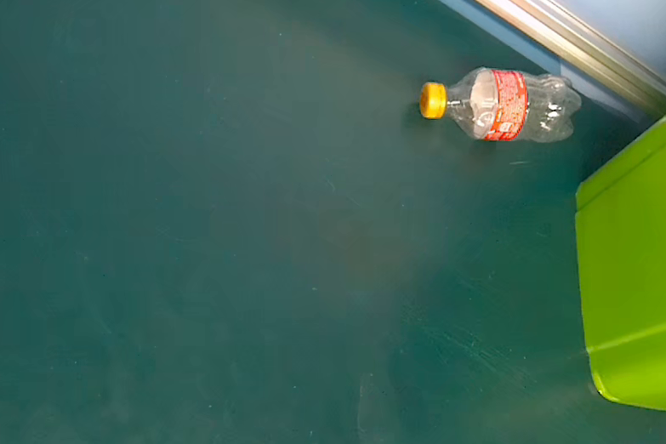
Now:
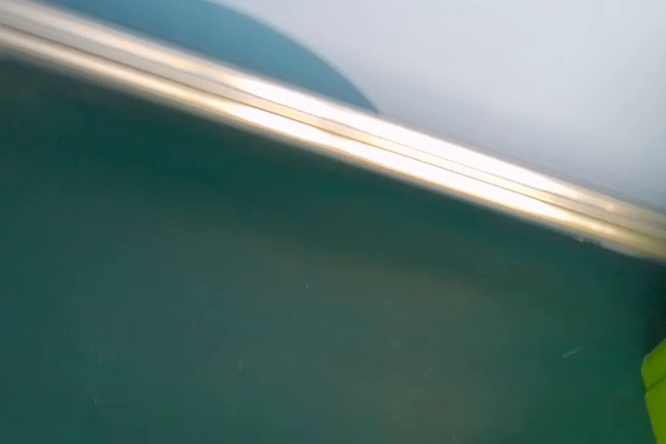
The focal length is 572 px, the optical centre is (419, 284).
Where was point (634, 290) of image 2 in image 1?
[585, 122]
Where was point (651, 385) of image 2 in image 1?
[581, 206]
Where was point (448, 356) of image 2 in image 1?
[405, 136]
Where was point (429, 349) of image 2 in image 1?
[388, 125]
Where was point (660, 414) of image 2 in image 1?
[583, 227]
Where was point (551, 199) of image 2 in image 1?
[521, 10]
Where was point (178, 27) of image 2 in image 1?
out of view
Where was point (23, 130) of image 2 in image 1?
out of view
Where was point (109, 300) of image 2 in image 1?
out of view
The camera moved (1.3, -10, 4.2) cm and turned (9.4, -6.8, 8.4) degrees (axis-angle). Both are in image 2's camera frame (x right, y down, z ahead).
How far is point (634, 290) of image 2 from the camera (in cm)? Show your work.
Match in image 1: (585, 122)
Lens distortion: small, but non-square pixels can throw off triangulation
Estimated depth ~ 60.8 cm
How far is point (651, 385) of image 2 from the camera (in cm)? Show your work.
Match in image 1: (581, 206)
Lens distortion: small, but non-square pixels can throw off triangulation
Estimated depth ~ 54.2 cm
